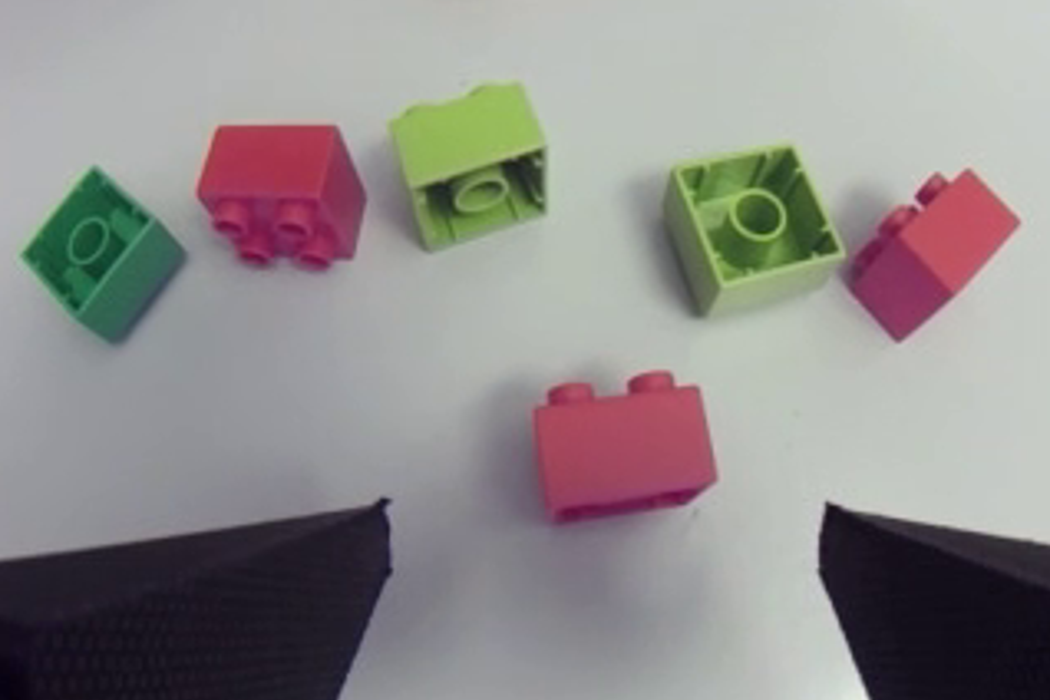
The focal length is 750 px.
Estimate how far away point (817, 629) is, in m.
0.154
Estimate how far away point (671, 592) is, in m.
0.155
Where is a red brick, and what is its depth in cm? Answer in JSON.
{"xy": [625, 447], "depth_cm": 13.5}
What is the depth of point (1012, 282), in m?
0.189
